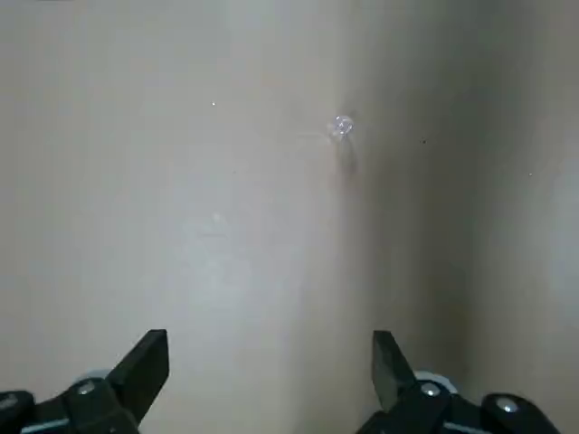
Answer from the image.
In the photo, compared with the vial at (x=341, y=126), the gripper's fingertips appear lower.
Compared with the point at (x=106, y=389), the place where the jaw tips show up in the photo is higher.
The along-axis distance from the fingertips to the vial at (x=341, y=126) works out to 16.2 inches.
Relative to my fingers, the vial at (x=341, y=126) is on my right.
